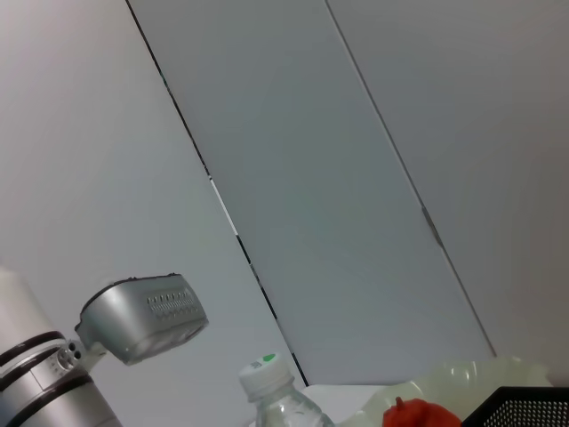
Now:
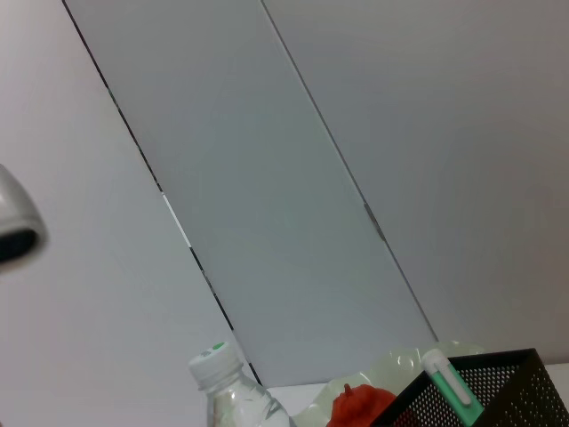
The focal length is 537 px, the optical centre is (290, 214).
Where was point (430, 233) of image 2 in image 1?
[492, 241]
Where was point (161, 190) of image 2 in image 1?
[212, 182]
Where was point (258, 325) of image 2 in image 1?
[305, 321]
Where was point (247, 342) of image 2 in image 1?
[293, 338]
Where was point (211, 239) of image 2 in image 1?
[260, 233]
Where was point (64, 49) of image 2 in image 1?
[122, 39]
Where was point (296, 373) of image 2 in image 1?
[342, 372]
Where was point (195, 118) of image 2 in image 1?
[248, 112]
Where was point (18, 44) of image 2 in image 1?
[78, 34]
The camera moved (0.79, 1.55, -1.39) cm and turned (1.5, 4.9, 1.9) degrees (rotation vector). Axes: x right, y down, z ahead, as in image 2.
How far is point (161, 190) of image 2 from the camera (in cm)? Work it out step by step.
Same point in image 1: (212, 182)
Lens distortion: small
With the camera's turn undone = (212, 182) rotated by (-1.5, -4.9, -1.9) degrees = (164, 199)
Parallax in y = 199 − 190 = 9 px, too small to triangulate
Depth ≈ 92.2 cm
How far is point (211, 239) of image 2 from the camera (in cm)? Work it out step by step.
Same point in image 1: (260, 233)
Lens distortion: small
With the camera's turn undone = (260, 233) rotated by (-1.5, -4.9, -1.9) degrees = (214, 249)
Parallax in y = 249 − 239 = 10 px
Pixels from centre = 249 − 214 = 35 px
Depth = (focal length × move down − pixels from centre × move ahead) ÷ parallax = (537 × 1.55 − 35 × (-1.39)) ÷ 10 = (832.35 − (-48.65)) ÷ 10 = 881 ÷ 10 = 88.1 cm
